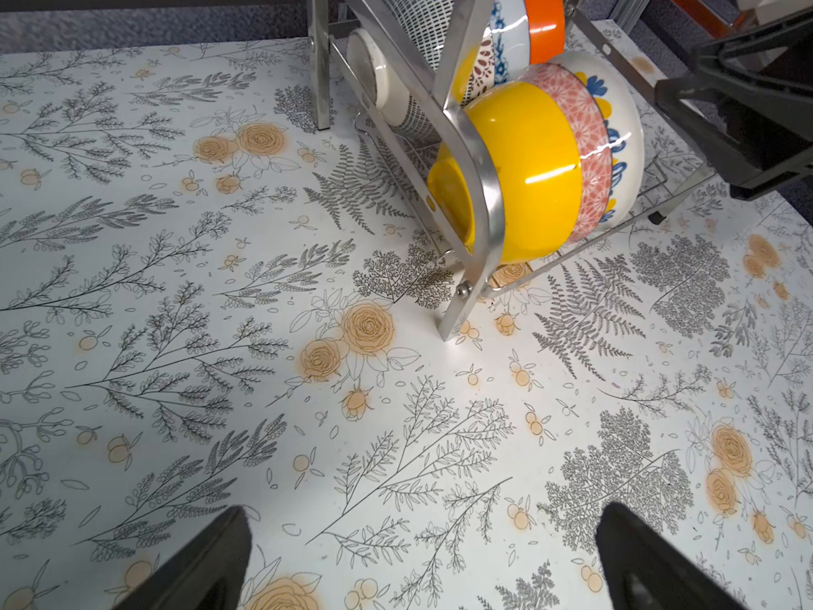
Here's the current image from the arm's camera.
The yellow bowl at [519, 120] sideways from the fingers: how far? Use a full sentence.
Answer: The arm's lateral step to align the jaws with the yellow bowl is 56 mm to the right.
How far do you have to raise or lower the gripper, in its own frame, to point straight at the yellow bowl? Use a full sentence.
Answer: In the end effector frame, the vertical misalignment between the approach axis and the yellow bowl is 89 mm up.
depth from camera for the yellow bowl
Use a full sentence.
Answer: The picture puts the yellow bowl at a depth of 204 mm.
